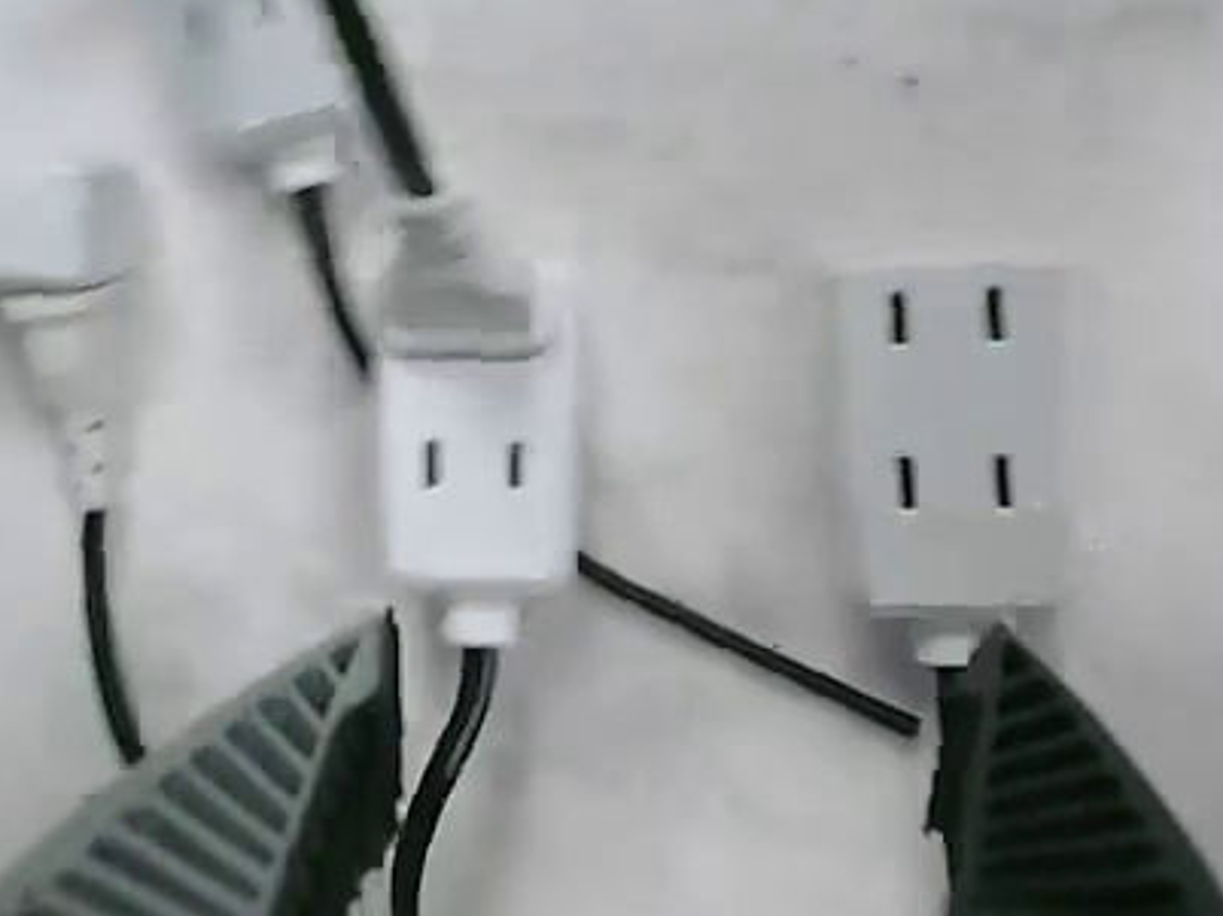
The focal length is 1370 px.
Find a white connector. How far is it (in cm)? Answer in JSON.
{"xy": [476, 366], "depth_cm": 19.4}
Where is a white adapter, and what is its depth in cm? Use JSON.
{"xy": [950, 351], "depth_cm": 20.2}
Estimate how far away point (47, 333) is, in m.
0.221
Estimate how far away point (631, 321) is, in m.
0.216
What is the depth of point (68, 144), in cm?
24.5
